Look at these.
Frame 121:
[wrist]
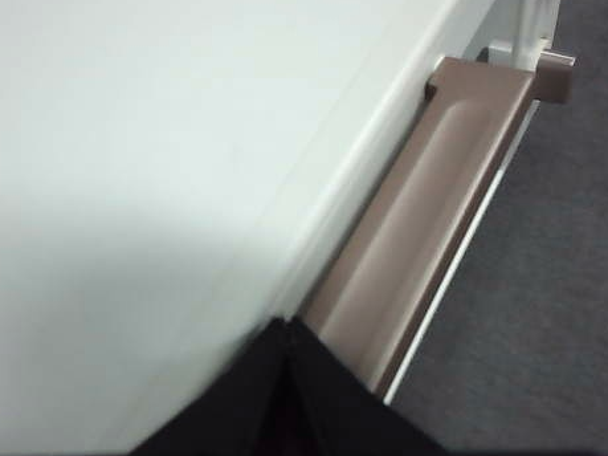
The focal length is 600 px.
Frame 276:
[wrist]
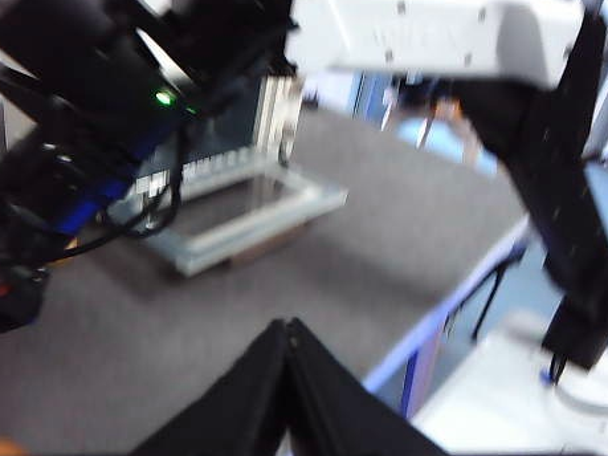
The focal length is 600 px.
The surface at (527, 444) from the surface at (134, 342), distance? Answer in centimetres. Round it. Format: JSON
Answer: {"value_cm": 38}
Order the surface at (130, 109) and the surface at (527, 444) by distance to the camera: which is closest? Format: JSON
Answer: {"value": "surface at (130, 109)"}
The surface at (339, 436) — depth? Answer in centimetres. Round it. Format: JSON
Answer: {"value_cm": 8}
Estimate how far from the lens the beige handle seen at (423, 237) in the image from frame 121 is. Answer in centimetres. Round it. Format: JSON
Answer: {"value_cm": 15}
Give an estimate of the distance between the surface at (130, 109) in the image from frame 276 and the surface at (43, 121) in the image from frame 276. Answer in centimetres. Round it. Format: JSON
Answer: {"value_cm": 5}
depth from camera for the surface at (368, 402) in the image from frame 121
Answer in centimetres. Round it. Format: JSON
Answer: {"value_cm": 9}
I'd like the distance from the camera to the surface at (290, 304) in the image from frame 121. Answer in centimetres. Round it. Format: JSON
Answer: {"value_cm": 14}
